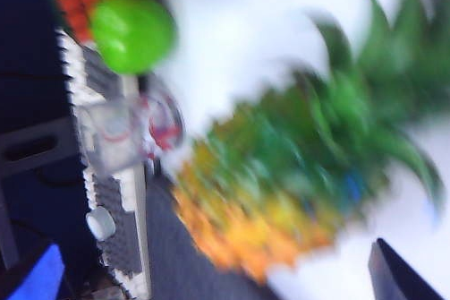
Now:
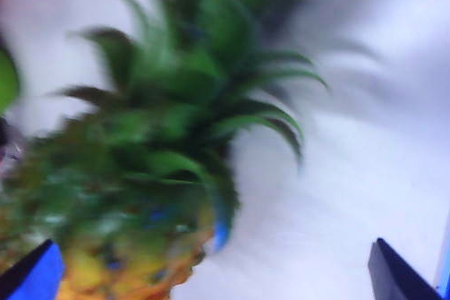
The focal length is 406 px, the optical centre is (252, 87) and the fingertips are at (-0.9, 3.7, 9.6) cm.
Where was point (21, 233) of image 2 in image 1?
[231, 170]
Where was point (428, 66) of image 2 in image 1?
out of view
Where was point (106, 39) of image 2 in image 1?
[324, 27]
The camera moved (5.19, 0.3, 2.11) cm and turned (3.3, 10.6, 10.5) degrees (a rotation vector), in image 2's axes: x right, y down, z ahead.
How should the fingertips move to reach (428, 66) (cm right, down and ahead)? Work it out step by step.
In image 1: out of view, so can't triangulate
Depth by eye ≈ 13.8 cm
Right of the camera = (x - centre x) · depth / focal length = (428 - 252) · 13.8 / 406 = 6.0 cm
Down from the camera = (y - centre y) · depth / focal length = (66 - 87) · 13.8 / 406 = -0.7 cm
From the fingertips = (right, down, depth) - fingertips = (6.0, -0.7, 13.8) - (-0.9, 3.7, 9.6) = (6.9, -4.4, 4.2) cm
Is that point where the fingertips would close? no
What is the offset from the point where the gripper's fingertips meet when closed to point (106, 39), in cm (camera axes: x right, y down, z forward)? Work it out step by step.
In image 1: (324, 27)
Lens distortion: small
With the camera's turn undone = (324, 27) rotated by (-3.3, -10.6, -10.5) degrees = (239, 46)
Shift in x = 239 - 106 = 133 px
Pixels from centre = 239 - 252 = -13 px
Depth = (focal length · move right - pixels from centre · move ahead) / shift = (406 · 5.19 - (-13) · 2.11) / 133 = (2107.14 - (-27.43)) / 133 = 2134.57 / 133 = 16.0 cm
Right of the camera = (x - centre x) · depth / focal length = (106 - 252) · 16.0 / 406 = -5.8 cm
Down from the camera = (y - centre y) · depth / focal length = (39 - 87) · 16.0 / 406 = -1.9 cm
From the fingertips = (right, down, depth) - fingertips = (-5.8, -1.9, 16.0) - (-0.9, 3.7, 9.6) = (-4.9, -5.6, 6.4) cm
Is that point where the fingertips would close? no
